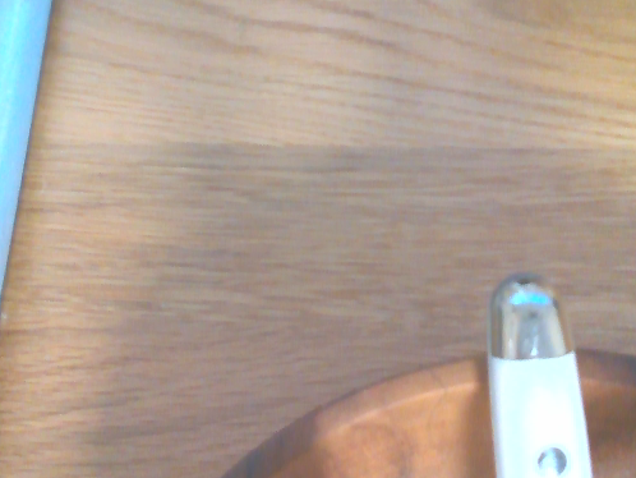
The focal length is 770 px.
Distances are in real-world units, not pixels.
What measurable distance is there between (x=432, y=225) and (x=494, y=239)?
0.016m

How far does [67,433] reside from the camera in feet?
0.616

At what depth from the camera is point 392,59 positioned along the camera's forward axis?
21.2 cm

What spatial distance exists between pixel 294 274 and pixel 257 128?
1.63 inches

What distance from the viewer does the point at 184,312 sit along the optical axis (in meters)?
0.195

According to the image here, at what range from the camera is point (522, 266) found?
19.7 centimetres

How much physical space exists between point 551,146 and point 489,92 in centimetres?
2.2

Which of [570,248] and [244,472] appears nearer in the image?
[244,472]

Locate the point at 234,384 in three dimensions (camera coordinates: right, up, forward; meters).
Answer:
(-0.020, -0.035, 0.190)

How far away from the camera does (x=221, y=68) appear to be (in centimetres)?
21.2

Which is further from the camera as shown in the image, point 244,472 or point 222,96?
point 222,96

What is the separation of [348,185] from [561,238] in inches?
2.18

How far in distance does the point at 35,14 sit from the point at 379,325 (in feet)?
0.411

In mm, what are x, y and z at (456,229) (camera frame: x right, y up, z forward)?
(35, 2, 199)

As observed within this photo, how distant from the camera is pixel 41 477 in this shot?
0.607 feet

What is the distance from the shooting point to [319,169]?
0.669ft

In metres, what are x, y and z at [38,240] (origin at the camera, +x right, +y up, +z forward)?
(-0.072, 0.000, 0.200)

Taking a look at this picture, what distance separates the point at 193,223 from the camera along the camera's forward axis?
20.1 centimetres

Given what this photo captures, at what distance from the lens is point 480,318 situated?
193mm

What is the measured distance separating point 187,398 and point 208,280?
1.15 inches
